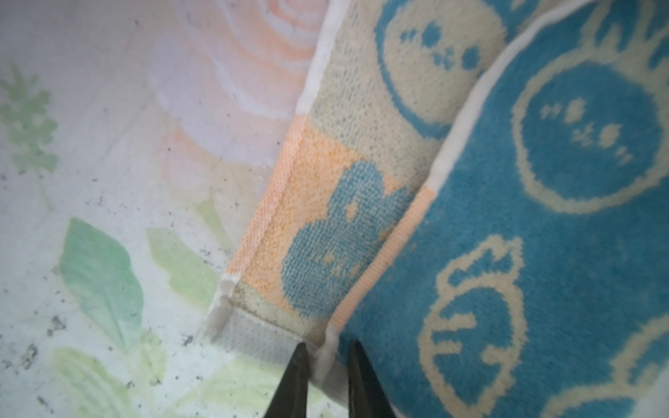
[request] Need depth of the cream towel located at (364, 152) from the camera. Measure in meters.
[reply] It's about 0.085 m away.
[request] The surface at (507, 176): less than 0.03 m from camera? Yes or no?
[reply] No.
